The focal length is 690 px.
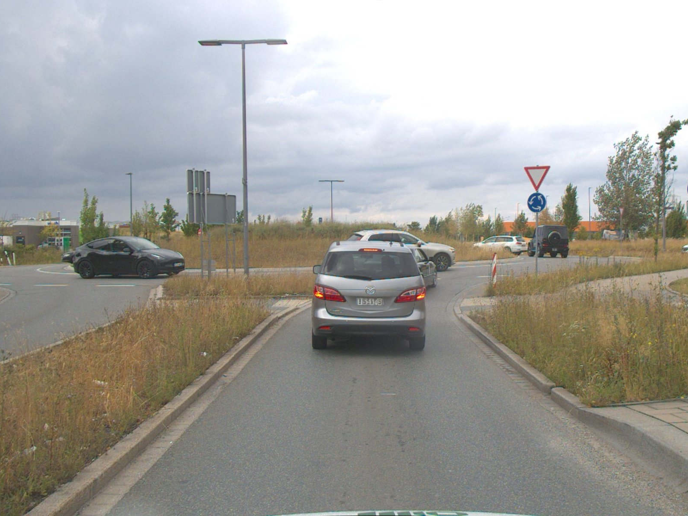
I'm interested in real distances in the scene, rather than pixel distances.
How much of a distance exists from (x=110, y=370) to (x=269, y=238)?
1204 inches

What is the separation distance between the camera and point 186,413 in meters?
6.69

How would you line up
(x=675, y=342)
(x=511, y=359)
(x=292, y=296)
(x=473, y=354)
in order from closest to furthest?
(x=675, y=342) < (x=511, y=359) < (x=473, y=354) < (x=292, y=296)

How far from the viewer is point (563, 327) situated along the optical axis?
8835 mm

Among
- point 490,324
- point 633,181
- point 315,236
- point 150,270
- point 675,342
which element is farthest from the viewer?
point 633,181

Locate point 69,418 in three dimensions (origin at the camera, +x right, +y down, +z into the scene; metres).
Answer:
(-2.13, 1.19, 5.51)

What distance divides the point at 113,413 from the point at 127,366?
1.16m

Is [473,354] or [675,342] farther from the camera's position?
[473,354]

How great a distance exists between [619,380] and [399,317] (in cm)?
345

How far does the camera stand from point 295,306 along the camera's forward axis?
54.0 feet

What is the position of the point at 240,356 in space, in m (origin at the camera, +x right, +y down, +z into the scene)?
(-1.45, 1.31, 9.82)

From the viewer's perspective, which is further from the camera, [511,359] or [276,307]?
[276,307]

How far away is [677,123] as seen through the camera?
2860cm

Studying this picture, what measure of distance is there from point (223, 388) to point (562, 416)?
11.9ft

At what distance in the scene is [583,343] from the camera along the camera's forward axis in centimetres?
824

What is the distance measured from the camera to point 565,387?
7545 millimetres

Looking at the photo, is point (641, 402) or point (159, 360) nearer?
point (641, 402)

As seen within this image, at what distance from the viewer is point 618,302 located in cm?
954

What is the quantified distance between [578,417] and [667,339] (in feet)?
4.01

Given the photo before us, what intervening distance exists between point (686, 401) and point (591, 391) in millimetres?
834

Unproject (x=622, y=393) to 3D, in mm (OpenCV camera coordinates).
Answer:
(2829, 1311, 6933)

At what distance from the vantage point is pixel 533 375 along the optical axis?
8279 millimetres

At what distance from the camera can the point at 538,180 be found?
21077mm
